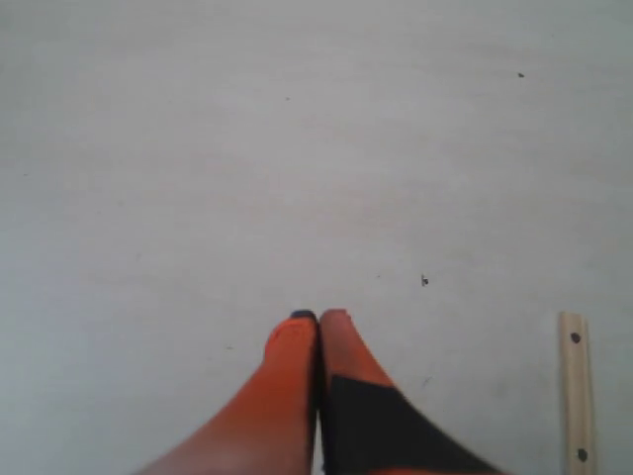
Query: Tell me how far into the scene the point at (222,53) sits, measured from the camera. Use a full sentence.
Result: From where the picture was taken, the point at (222,53) is about 40.9 centimetres away.
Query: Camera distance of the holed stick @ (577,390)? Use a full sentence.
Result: The depth of the holed stick @ (577,390) is 33.2 centimetres.
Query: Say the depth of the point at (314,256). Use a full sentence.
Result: In this image, the depth of the point at (314,256) is roughly 34.4 centimetres.
